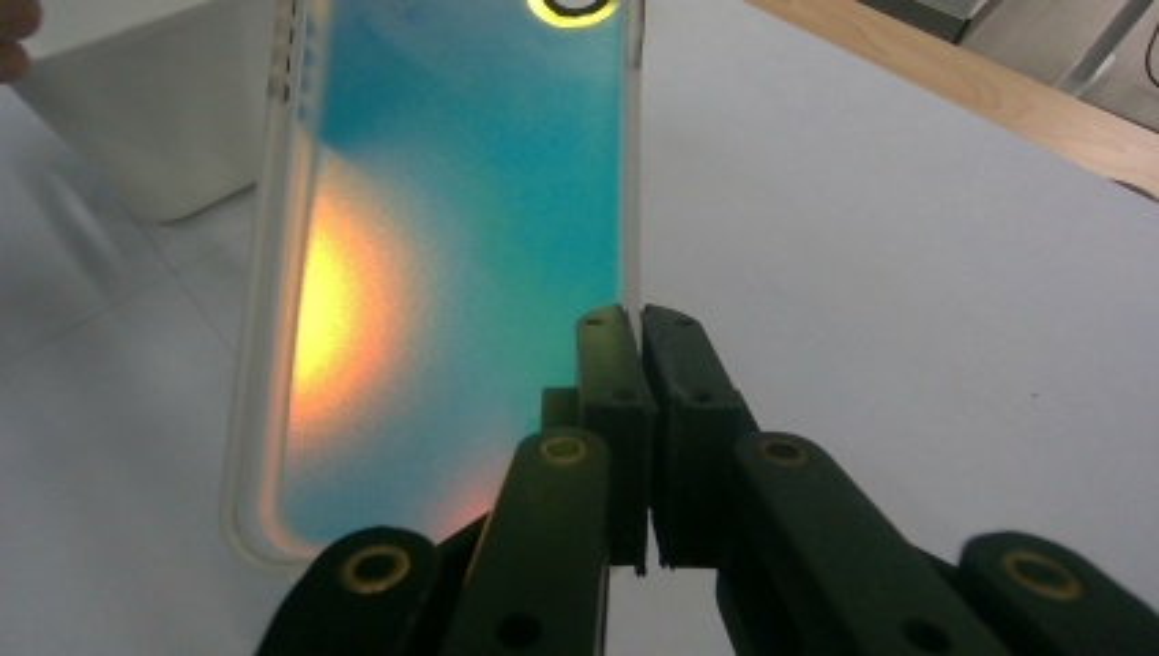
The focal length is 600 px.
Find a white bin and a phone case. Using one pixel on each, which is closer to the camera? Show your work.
White bin: at (143, 86), depth ~ 23.9 cm
Phone case: at (444, 230), depth ~ 11.0 cm
Depths: 11.0 < 23.9
Closer: phone case
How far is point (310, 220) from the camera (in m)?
0.110
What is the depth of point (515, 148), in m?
0.114
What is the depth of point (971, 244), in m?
0.293
